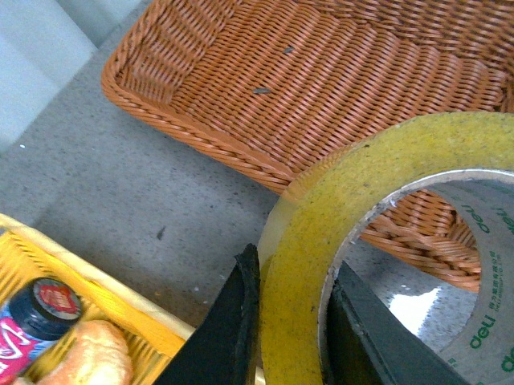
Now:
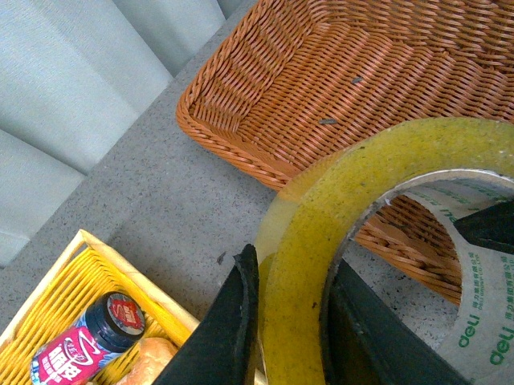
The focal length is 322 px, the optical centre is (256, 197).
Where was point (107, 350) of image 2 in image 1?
[37, 338]
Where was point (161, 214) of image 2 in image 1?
[92, 193]
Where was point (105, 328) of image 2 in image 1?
[34, 316]
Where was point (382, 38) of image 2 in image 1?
[311, 9]
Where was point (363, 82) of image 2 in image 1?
[294, 52]
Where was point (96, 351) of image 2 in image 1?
[25, 342]
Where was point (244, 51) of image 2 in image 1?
[173, 18]
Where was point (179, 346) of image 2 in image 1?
[121, 326]
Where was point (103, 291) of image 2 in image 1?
[28, 278]
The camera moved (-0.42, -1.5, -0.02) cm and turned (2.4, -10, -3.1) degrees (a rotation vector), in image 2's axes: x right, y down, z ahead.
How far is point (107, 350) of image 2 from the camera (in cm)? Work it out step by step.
Same point in image 1: (37, 338)
Lens distortion: small
With the camera's turn undone = (37, 338) rotated by (-2.4, 10, 3.1) degrees = (101, 330)
Disparity in y = 330 - 350 = -20 px
Pixels from centre = 330 - 197 = 133 px
Depth = (focal length * move down - pixels from centre * move ahead) / disparity = (322 * (-1.5) - 133 * (-0.02)) / (-20) = (-483 - (-2.66)) / (-20) = -480.34 / (-20) = 24.0 cm
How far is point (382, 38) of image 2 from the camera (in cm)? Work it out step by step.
Same point in image 1: (311, 9)
Lens distortion: small
With the camera's turn undone = (311, 9) rotated by (-2.4, 10, 3.1) degrees = (379, 23)
Disparity in y = 23 - 38 = -15 px
Pixels from centre = 23 - 197 = -174 px
Depth = (focal length * move down - pixels from centre * move ahead) / disparity = (322 * (-1.5) - (-174) * (-0.02)) / (-15) = (-483 - 3.48) / (-15) = -486.48 / (-15) = 32.4 cm
